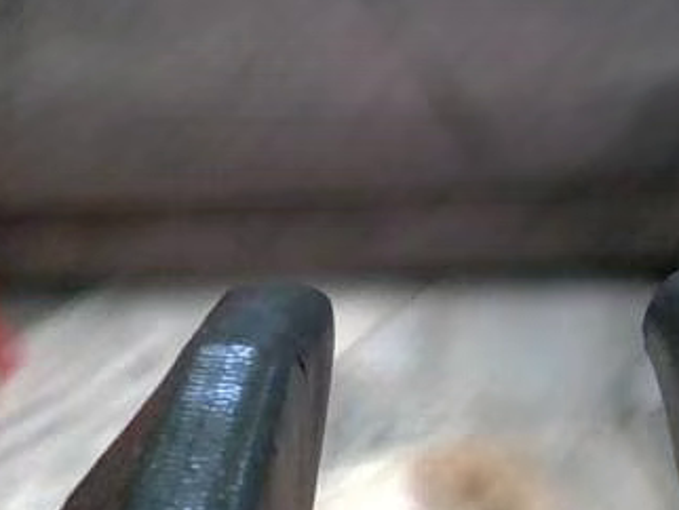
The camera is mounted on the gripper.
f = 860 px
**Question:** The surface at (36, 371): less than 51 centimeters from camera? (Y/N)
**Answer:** N.

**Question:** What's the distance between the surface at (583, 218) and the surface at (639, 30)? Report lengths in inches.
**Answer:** 8 inches.

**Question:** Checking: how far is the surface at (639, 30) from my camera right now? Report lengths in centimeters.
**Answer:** 75 centimeters.

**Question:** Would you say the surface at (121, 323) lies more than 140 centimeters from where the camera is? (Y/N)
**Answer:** N.

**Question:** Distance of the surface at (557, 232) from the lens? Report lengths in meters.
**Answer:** 0.90 meters.

